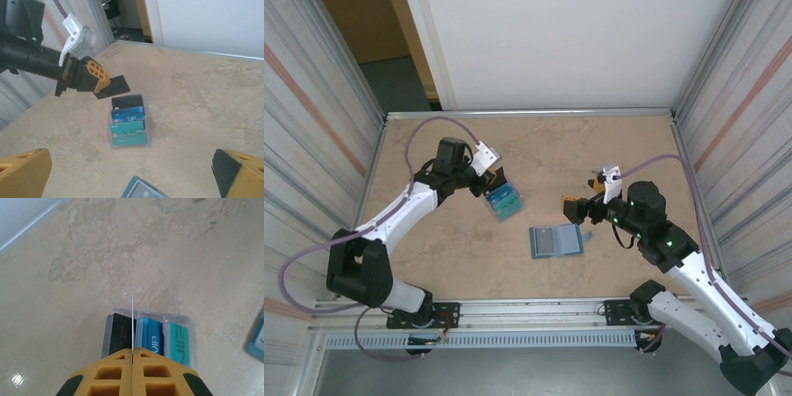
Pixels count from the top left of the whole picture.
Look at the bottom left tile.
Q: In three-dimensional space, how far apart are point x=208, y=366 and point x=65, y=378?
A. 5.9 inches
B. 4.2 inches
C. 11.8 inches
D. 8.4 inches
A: D. 8.4 inches
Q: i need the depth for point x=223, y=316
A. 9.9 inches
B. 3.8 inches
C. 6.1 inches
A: A. 9.9 inches
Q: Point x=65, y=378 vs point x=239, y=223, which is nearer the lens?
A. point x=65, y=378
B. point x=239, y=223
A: A. point x=65, y=378
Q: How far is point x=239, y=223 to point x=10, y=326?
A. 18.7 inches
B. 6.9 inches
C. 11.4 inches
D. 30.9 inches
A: A. 18.7 inches
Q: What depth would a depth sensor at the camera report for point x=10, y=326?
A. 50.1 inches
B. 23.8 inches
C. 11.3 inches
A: C. 11.3 inches
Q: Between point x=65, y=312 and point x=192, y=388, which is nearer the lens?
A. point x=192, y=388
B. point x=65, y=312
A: A. point x=192, y=388
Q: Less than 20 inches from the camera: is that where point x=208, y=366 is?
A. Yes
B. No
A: A. Yes
